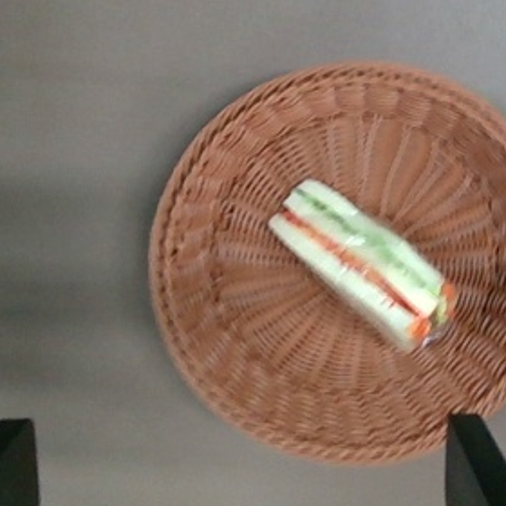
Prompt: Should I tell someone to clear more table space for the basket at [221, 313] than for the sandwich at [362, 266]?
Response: Yes.

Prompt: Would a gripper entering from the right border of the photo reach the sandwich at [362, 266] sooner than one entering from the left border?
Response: Yes.

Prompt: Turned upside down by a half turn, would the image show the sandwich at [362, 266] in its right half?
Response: No.

